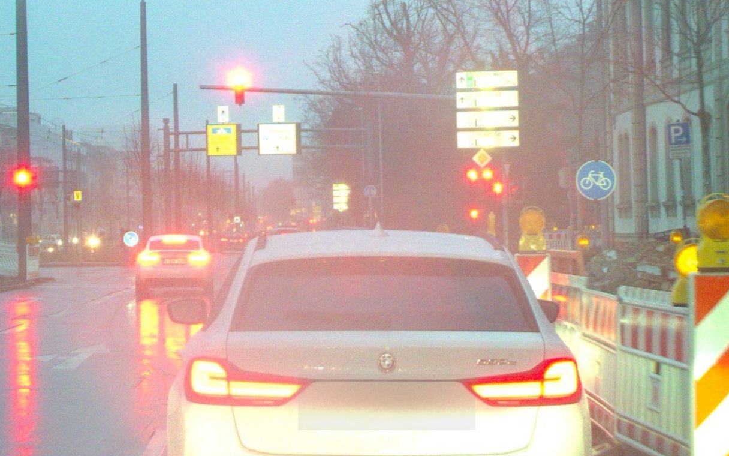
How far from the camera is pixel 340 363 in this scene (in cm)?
775

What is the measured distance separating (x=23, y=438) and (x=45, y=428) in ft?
0.81

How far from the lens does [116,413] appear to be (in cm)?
770

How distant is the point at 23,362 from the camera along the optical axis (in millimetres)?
7652

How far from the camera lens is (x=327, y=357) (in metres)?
7.79

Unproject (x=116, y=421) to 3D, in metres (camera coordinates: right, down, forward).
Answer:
(-0.93, 0.72, 7.71)

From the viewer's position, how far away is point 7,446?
24.9ft

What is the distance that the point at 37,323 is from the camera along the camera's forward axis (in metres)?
7.67

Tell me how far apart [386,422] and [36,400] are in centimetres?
131

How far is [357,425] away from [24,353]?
128cm

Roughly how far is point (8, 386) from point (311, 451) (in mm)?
1154

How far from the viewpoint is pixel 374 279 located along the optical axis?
7859 millimetres

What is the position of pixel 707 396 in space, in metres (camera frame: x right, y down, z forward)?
(1.65, 0.81, 9.86)

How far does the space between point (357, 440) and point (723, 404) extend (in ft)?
8.88

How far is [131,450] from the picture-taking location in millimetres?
7756

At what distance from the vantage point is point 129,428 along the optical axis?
25.3 feet

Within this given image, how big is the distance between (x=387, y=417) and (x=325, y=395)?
25cm

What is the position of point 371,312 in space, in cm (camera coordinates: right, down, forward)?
(3, 32, 779)
